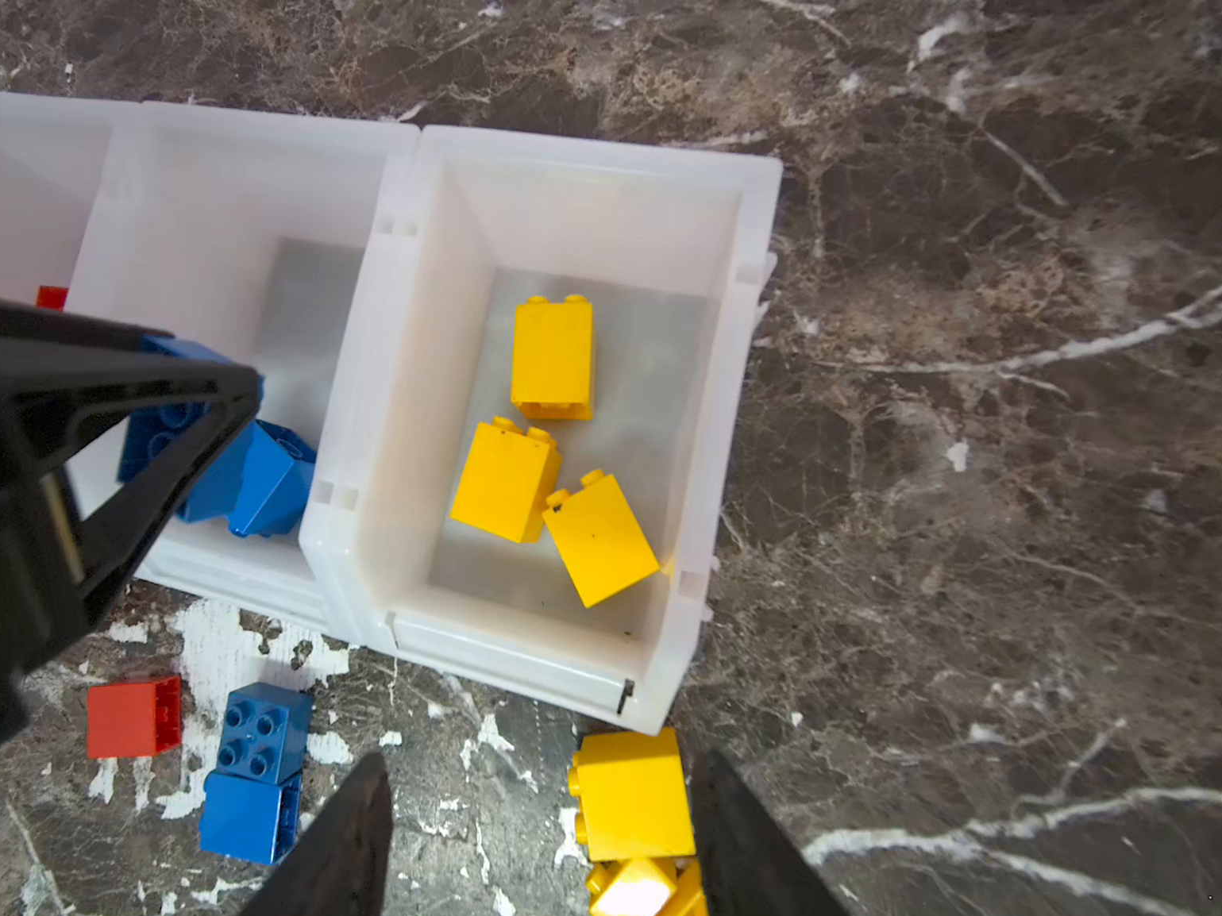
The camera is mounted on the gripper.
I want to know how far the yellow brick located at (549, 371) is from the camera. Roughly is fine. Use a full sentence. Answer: The yellow brick located at (549, 371) sits 21 cm from the camera.
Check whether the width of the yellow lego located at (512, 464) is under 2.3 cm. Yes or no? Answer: No
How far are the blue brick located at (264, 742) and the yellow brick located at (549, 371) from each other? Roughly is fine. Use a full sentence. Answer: The distance of the blue brick located at (264, 742) from the yellow brick located at (549, 371) is about 20 cm.
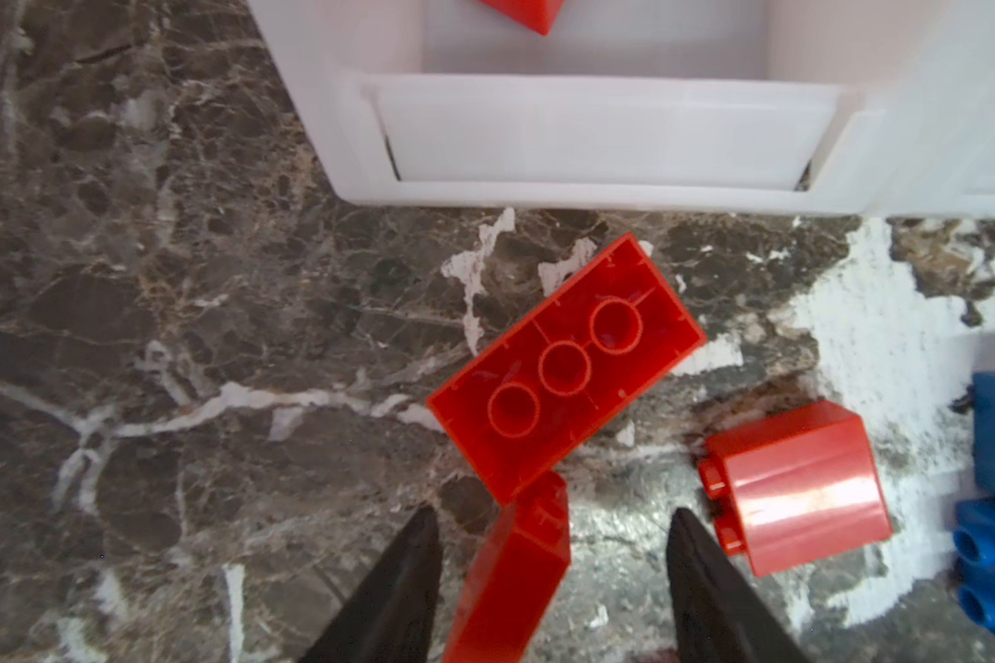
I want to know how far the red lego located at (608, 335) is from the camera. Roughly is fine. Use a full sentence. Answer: The red lego located at (608, 335) sits 11 cm from the camera.
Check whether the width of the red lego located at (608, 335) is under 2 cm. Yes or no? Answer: No
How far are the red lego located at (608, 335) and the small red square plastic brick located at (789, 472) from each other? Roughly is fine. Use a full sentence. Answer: The distance of the red lego located at (608, 335) from the small red square plastic brick located at (789, 472) is about 6 cm.
